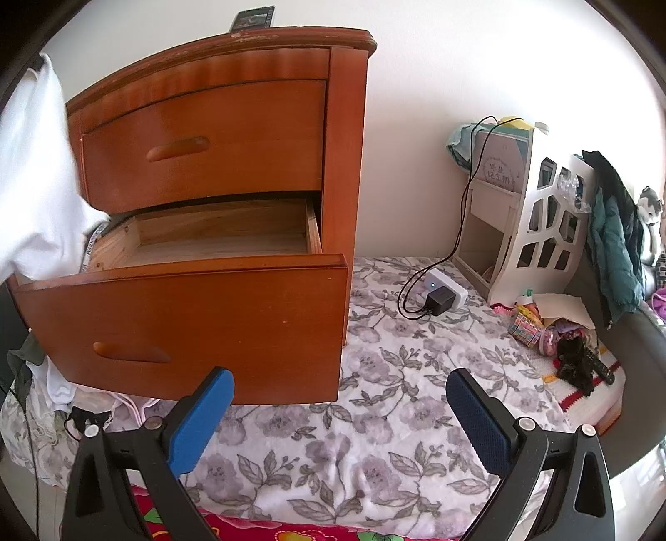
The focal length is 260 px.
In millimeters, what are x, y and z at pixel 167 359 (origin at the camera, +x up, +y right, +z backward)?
(-55, -140, -173)

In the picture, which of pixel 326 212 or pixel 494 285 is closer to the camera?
pixel 326 212

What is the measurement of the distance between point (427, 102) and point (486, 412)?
73.2 cm

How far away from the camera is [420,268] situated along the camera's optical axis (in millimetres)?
712

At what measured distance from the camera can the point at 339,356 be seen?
0.631 ft

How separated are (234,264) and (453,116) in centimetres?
72.7

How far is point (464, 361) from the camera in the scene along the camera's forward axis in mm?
425

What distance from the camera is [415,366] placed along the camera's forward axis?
42.0cm

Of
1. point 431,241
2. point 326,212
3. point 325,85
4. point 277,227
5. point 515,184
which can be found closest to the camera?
point 325,85

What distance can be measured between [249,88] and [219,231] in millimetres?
261

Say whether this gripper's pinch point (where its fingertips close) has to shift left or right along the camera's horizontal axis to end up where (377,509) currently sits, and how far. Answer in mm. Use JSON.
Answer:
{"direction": "right", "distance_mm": 47}

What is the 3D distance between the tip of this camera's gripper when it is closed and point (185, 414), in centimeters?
8.0

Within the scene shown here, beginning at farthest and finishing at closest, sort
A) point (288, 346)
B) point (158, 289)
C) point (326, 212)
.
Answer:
1. point (326, 212)
2. point (288, 346)
3. point (158, 289)

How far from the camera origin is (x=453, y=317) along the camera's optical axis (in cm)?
53.3

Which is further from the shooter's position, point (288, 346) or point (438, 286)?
point (438, 286)

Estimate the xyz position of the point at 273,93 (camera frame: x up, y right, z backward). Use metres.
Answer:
(0.236, -0.075, -0.226)

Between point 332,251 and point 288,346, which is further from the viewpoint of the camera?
point 332,251

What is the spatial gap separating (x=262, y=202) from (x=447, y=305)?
1.444 ft

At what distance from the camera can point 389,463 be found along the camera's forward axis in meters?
0.28

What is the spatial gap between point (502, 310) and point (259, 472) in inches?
24.81

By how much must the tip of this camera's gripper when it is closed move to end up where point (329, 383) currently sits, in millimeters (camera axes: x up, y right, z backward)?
(-41, -8, -80)

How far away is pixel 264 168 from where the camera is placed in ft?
0.92

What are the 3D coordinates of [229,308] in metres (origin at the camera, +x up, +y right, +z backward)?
(-0.010, -0.069, -0.155)

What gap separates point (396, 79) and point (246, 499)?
883 mm

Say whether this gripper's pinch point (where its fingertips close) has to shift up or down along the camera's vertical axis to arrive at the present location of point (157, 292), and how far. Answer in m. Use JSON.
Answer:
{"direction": "up", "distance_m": 0.037}

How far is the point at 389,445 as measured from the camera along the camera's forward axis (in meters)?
0.30

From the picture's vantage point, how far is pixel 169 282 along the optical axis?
138mm
